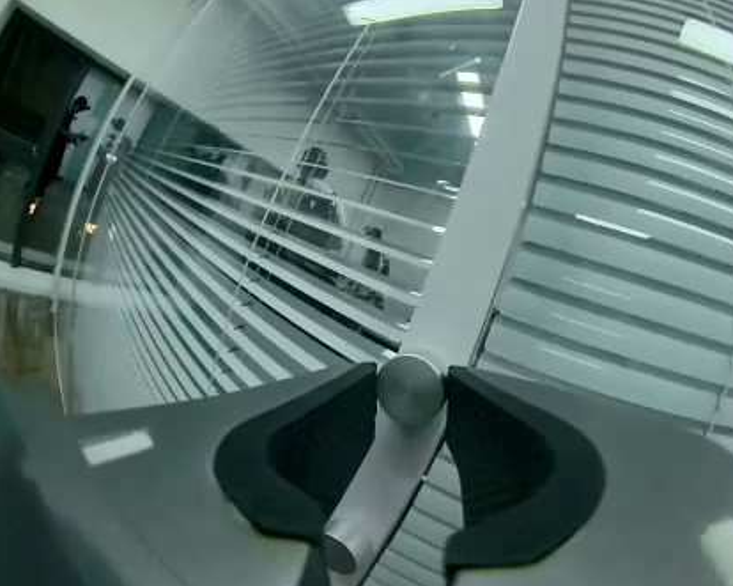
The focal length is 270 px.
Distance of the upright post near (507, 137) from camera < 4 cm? No
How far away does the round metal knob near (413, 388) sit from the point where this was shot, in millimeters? 114 mm
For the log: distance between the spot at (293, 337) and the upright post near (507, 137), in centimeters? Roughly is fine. 19 cm
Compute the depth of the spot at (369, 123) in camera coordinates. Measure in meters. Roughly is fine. 0.18 m
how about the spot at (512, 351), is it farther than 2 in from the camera Yes
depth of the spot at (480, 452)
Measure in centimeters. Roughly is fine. 8 cm
